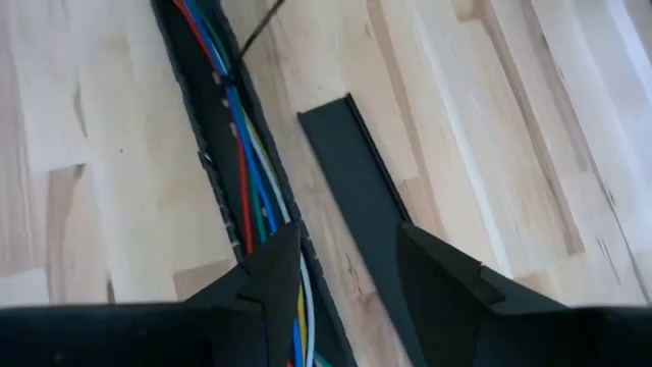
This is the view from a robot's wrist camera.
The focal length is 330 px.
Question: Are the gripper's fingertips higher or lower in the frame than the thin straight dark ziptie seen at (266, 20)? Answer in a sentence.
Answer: The gripper's fingertips are lower in the frame.

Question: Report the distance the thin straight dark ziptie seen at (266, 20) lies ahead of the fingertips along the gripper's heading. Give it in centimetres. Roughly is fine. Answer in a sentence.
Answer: The along-axis distance from the fingertips to the thin straight dark ziptie seen at (266, 20) works out to 25cm.

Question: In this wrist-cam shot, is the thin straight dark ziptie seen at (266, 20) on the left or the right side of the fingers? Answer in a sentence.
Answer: To center on the thin straight dark ziptie seen at (266, 20), the arm must translate left.

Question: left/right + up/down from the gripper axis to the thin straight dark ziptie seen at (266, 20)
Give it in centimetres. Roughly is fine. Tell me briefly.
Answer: Move the gripper 6cm left and 9cm up.

